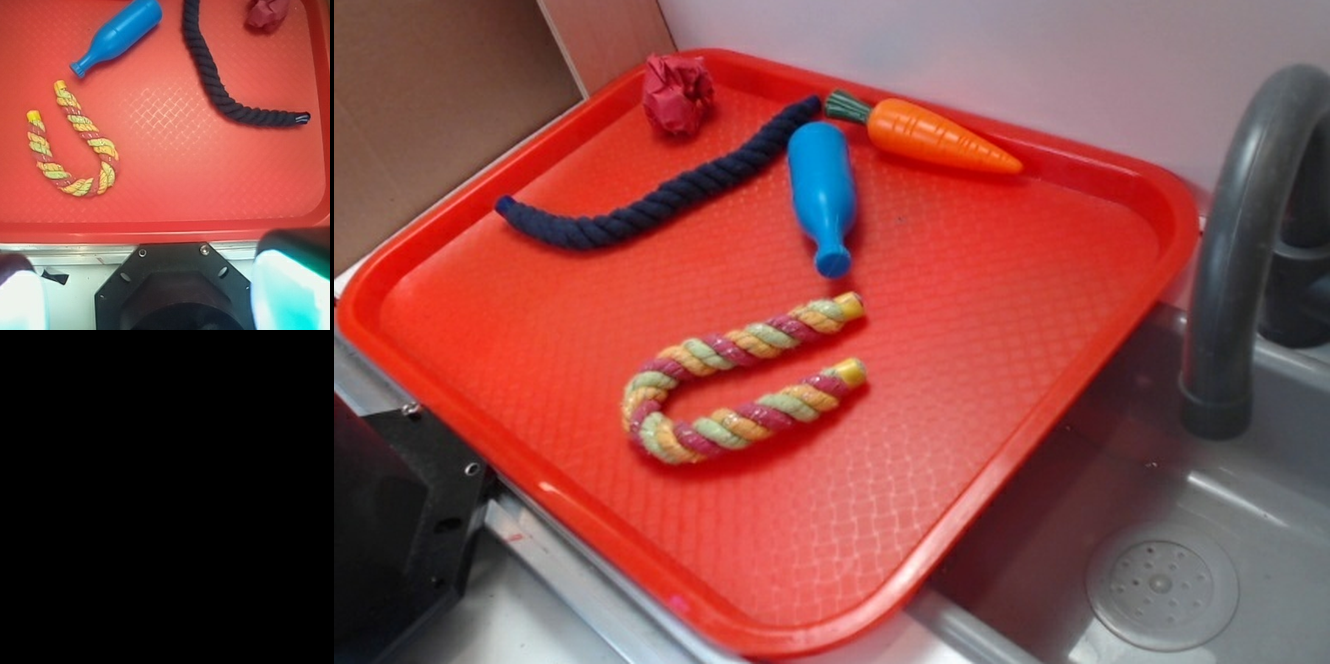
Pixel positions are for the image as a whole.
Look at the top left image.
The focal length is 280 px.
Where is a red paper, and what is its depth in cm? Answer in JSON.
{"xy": [269, 3], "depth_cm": 27.4}
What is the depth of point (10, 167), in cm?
26.7
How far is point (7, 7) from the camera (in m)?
0.280
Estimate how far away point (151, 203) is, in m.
0.267
